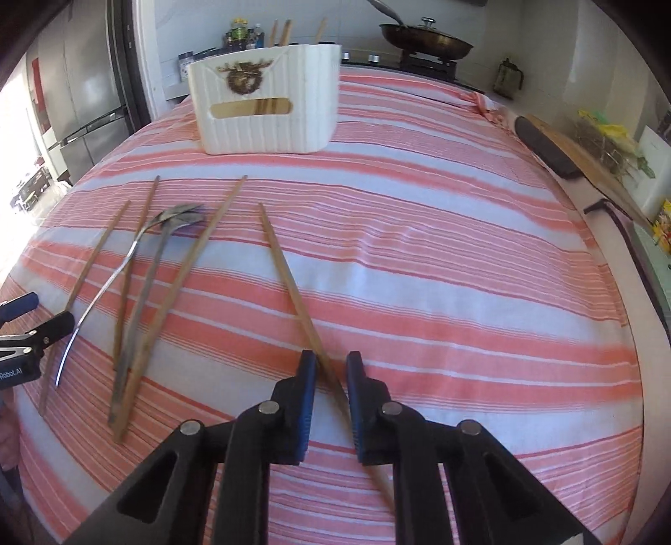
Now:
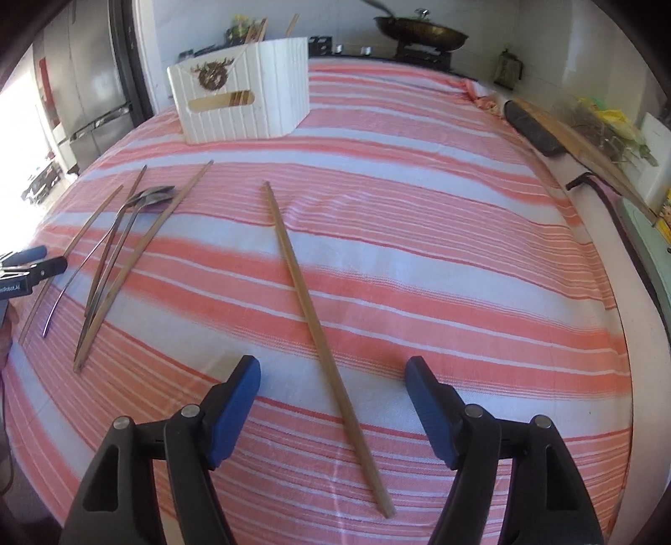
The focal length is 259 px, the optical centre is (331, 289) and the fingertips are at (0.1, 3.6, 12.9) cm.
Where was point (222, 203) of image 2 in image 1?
[274, 230]
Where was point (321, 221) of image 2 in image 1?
[394, 257]
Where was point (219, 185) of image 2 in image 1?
[263, 206]
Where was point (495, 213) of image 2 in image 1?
[534, 243]
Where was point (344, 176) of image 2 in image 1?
[402, 204]
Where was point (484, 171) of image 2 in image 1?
[517, 198]
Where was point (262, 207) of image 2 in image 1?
[325, 237]
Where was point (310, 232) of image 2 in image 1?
[388, 270]
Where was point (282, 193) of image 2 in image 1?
[344, 222]
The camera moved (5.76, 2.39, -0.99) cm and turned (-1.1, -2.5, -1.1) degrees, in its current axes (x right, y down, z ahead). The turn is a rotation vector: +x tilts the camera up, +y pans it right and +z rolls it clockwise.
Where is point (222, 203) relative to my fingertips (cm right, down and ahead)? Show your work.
Same point in image 1: (274, 230)
Lens distortion: too large to triangulate
Estimated depth ≈ 19.2 cm
Right of the camera ≈ -9.0 cm
Down from the camera ≈ -7.1 cm
From the fingertips = (right, down, depth) - fingertips = (-9.0, -7.1, 19.2) - (0.1, 3.6, 12.9) = (-9.1, -10.7, 6.3) cm
Would the fingertips close on that exact spot? no
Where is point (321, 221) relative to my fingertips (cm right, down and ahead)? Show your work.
Same point in image 1: (394, 257)
Lens distortion: small
With the camera's turn undone = (394, 257) rotated by (1.1, 2.5, 1.1) degrees = (407, 253)
Shift in x = 407 - 321 = 86 px
Pixels from centre = 407 - 331 = 76 px
Depth = (focal length * move right - pixels from centre * move ahead) / shift = (259 * 5.76 - 76 * (-0.99)) / 86 = (1491.84 - (-75.24)) / 86 = 1567.08 / 86 = 18.2 cm
Right of the camera = (x - centre x) * depth / focal length = (321 - 331) * 18.2 / 259 = -0.7 cm
Down from the camera = (y - centre y) * depth / focal length = (221 - 289) * 18.2 / 259 = -4.8 cm
From the fingertips = (right, down, depth) - fingertips = (-0.7, -4.8, 18.2) - (0.1, 3.6, 12.9) = (-0.8, -8.4, 5.3) cm
Would the fingertips close on that exact spot? no
